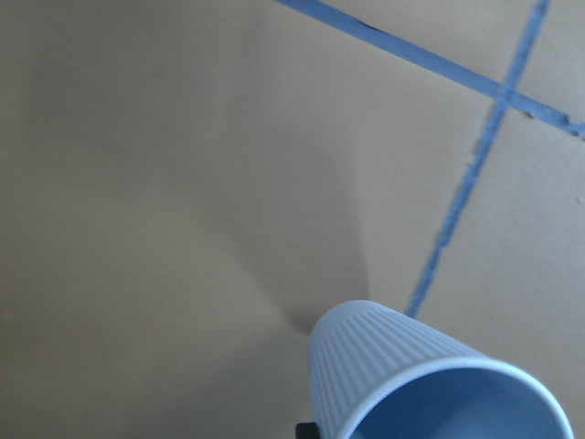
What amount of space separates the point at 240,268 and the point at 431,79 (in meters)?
0.160

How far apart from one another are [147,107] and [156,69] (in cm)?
2.1

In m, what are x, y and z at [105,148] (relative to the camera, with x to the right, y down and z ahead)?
(-0.103, -0.040, 0.233)

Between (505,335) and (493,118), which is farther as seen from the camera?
(505,335)

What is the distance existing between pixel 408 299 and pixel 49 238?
216mm

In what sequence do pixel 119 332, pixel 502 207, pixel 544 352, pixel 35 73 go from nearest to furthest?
1. pixel 35 73
2. pixel 119 332
3. pixel 502 207
4. pixel 544 352

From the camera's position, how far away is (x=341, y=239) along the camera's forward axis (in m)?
0.260

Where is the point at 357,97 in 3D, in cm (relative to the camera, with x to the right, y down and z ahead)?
(3.8, -7.3, 24.8)

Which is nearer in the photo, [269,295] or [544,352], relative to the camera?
[269,295]

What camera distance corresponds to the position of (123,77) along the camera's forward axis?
22.9 centimetres

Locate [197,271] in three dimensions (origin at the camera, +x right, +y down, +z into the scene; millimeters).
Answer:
(-56, 29, 251)

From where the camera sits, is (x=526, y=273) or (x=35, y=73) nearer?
(x=35, y=73)

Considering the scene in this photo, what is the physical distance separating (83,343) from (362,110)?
0.213 metres

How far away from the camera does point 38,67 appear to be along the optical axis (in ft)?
0.730

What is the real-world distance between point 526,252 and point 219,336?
0.672ft

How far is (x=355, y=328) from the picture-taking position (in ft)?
0.717

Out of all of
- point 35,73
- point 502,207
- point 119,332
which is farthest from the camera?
point 502,207

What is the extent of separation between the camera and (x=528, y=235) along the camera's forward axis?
27.7cm

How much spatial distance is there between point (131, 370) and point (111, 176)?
0.381 ft

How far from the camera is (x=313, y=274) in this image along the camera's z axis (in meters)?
0.261

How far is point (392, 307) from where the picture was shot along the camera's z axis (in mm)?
270

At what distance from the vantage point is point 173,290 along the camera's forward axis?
0.251 metres

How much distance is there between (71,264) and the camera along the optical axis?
0.240 m
